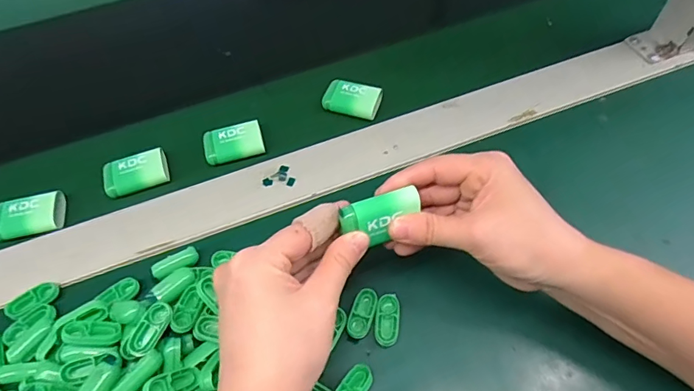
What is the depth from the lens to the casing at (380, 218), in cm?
27.9
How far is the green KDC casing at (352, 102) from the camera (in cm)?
42.0
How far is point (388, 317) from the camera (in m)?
0.31
